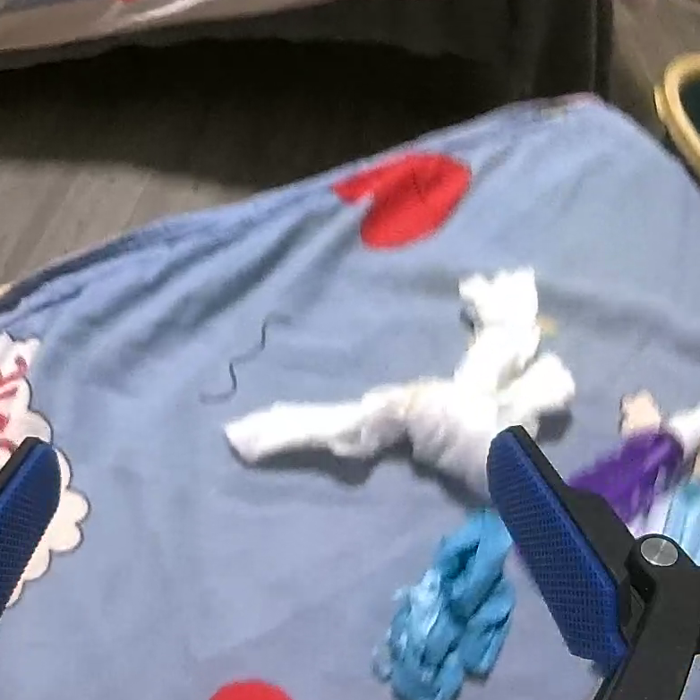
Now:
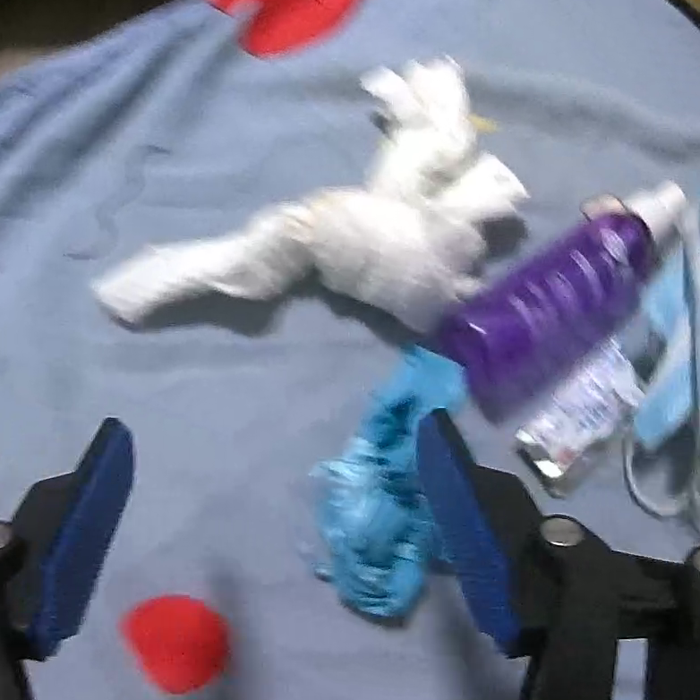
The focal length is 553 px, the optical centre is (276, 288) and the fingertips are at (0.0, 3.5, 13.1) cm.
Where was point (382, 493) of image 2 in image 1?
[442, 612]
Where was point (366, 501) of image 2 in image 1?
[429, 617]
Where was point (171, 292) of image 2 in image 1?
[288, 443]
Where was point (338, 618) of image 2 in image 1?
out of view
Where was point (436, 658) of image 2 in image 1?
out of view
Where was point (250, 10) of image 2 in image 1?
[367, 202]
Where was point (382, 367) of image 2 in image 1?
[452, 521]
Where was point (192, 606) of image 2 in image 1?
[269, 690]
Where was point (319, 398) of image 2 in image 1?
[399, 540]
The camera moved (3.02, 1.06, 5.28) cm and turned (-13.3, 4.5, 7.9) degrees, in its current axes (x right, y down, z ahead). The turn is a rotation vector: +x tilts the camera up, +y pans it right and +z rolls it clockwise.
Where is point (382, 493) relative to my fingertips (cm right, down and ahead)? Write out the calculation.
Same point in image 1: (442, 612)
Lens distortion: too large to triangulate
Estimated depth ≈ 14.8 cm
Right of the camera ≈ 3.0 cm
Down from the camera ≈ 5.9 cm
From the fingertips = (right, down, depth) - fingertips = (3.0, 5.9, 14.8) - (0.0, 3.5, 13.1) = (3.0, 2.4, 1.7) cm
Would the fingertips close on that exact spot? no
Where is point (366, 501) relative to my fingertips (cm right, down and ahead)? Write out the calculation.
Same point in image 1: (429, 617)
Lens distortion: too large to triangulate
Estimated depth ≈ 14.7 cm
Right of the camera ≈ 2.6 cm
Down from the camera ≈ 6.1 cm
From the fingertips = (right, down, depth) - fingertips = (2.6, 6.1, 14.7) - (0.0, 3.5, 13.1) = (2.6, 2.6, 1.6) cm
Would the fingertips close on that exact spot? no
